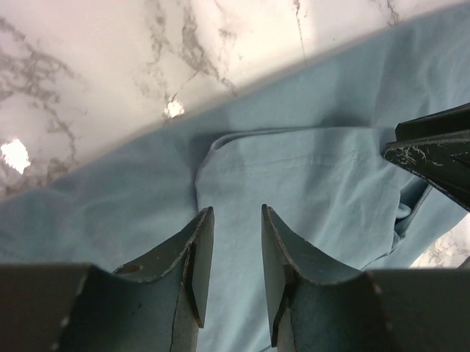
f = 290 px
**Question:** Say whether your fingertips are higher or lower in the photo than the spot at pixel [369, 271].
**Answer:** Higher.

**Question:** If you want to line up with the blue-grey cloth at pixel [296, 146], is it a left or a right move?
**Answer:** Right.

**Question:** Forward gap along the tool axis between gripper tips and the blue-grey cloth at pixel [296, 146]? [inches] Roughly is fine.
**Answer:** 2 in.

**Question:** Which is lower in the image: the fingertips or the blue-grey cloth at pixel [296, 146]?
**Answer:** The fingertips.

